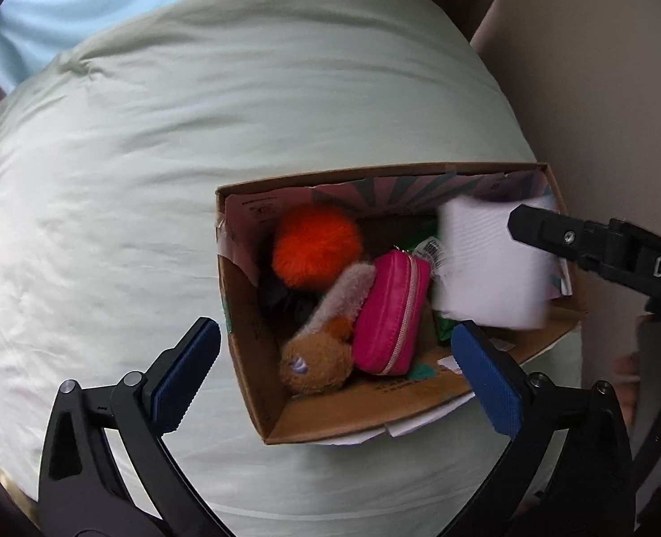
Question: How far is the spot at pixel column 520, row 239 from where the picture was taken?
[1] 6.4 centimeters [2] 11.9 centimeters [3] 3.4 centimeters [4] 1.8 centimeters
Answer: 2

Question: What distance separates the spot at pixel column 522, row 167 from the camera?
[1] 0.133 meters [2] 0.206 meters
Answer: 2

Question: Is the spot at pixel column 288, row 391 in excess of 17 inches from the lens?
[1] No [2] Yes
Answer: 1

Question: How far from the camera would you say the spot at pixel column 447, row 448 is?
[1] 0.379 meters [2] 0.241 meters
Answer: 2

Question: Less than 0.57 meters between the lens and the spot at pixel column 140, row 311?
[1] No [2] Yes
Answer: 2

